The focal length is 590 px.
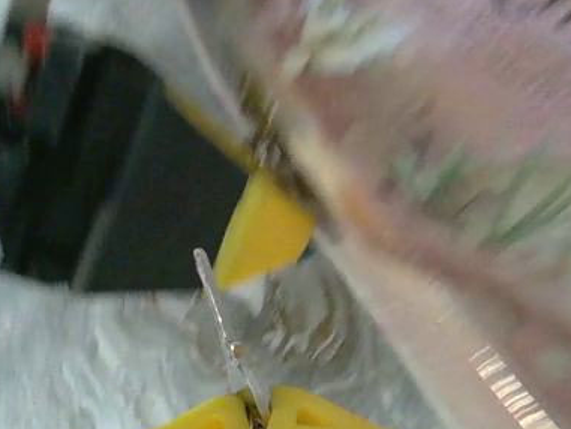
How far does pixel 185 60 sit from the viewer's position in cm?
34.9

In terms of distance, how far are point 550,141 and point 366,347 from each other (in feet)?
0.431

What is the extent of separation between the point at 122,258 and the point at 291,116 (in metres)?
0.057

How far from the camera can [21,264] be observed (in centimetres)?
14.3

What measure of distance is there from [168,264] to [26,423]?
180 millimetres

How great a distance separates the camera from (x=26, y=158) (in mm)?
127

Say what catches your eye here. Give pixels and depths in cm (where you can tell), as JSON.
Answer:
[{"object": "box", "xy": [520, 66], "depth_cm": 13.9}, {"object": "thin silvery key", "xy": [224, 321]}]

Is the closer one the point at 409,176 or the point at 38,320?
the point at 409,176

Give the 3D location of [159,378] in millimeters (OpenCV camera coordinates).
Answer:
(-58, 75, 264)

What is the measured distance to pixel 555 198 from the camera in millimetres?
121

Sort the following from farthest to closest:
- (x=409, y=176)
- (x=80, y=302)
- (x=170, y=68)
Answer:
(x=170, y=68)
(x=80, y=302)
(x=409, y=176)

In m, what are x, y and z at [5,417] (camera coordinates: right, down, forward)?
(-0.141, 0.102, 0.287)

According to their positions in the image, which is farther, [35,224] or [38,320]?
[38,320]

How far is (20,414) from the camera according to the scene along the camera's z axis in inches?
11.18

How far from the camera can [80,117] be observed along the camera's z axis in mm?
135

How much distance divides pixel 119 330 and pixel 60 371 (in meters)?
0.037

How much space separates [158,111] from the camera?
0.461ft

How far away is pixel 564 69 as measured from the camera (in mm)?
137
